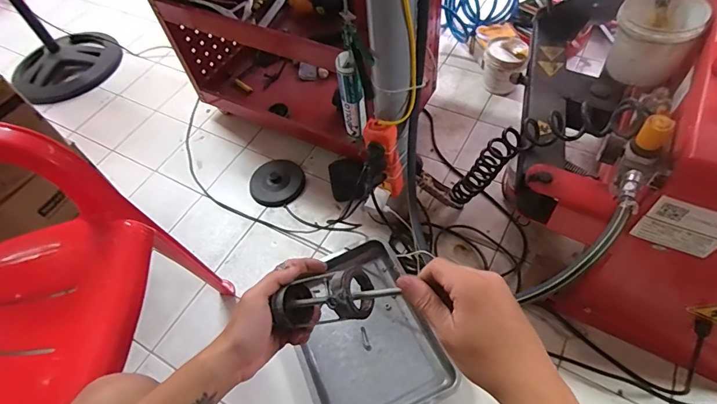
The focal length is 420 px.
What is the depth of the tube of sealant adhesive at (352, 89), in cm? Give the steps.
Endpoints: (344, 50), (358, 137)
Real span ≈ 19.1 cm
Span in pixels = √((358 - 344)² + (137 - 50)²) = 88 px
Depth = focal length · real span / span in pixels = 420 · 19.1 / 88 = 91.2 cm
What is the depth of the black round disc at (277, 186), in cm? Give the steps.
Endpoints: (249, 183), (305, 183)
Real span ≈ 16.5 cm
Span in pixels = 305 - 249 = 56 px
Depth = focal length · real span / span in pixels = 420 · 16.5 / 56 = 123.8 cm
